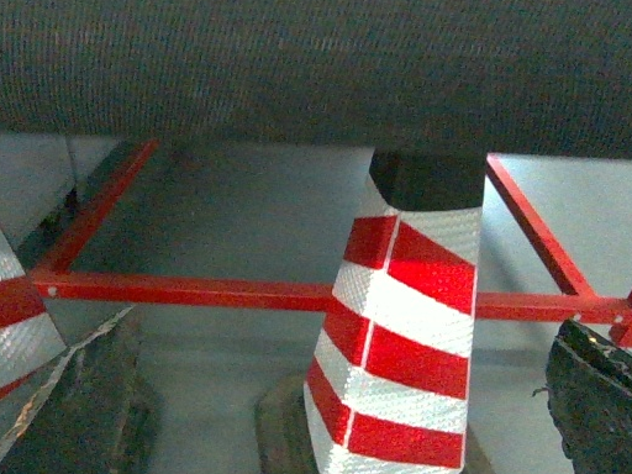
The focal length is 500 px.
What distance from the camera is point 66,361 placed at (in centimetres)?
7.8

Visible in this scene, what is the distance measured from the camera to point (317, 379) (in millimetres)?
693

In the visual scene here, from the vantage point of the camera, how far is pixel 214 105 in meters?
0.129

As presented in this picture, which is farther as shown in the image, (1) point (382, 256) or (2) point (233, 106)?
(1) point (382, 256)

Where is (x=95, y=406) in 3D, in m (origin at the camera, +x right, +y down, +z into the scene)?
(-0.031, 0.024, 0.071)

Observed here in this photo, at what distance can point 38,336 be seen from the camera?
0.610m

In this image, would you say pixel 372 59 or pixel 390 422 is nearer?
pixel 372 59

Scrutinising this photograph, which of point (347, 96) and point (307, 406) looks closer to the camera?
point (347, 96)

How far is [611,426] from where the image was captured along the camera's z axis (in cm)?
8.3

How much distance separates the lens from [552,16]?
0.114m

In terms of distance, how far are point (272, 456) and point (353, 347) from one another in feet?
1.058

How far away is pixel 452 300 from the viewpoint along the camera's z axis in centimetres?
57.5

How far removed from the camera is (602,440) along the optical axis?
0.085 m

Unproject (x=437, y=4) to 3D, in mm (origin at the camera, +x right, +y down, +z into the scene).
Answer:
(27, -53, 112)

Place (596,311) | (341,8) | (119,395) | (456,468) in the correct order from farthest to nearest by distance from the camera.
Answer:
(596,311) > (456,468) > (341,8) > (119,395)

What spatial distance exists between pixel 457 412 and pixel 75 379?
631mm

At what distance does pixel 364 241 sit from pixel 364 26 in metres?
0.459

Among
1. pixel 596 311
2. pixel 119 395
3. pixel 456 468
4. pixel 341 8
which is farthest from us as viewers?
pixel 596 311

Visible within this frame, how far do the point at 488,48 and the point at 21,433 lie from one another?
12.0 centimetres

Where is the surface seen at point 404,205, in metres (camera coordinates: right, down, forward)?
(0.091, -0.033, 0.517)

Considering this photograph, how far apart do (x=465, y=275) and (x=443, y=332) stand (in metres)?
0.075

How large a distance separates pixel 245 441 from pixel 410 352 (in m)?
0.375

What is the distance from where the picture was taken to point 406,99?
127mm
